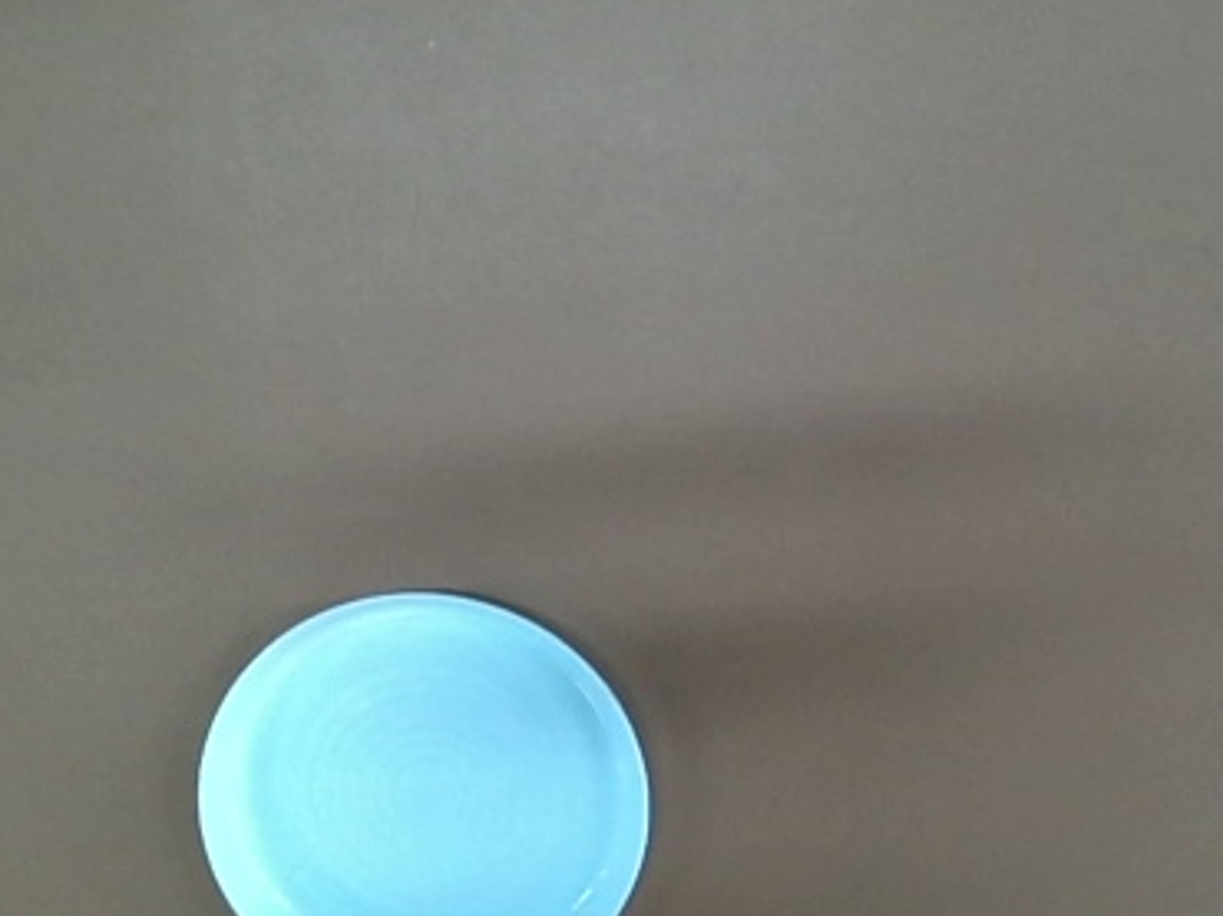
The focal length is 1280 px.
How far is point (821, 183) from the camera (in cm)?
49.2
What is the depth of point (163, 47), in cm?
48.3
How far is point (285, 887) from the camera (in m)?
0.545
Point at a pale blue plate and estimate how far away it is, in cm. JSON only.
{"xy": [421, 775], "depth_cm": 53.9}
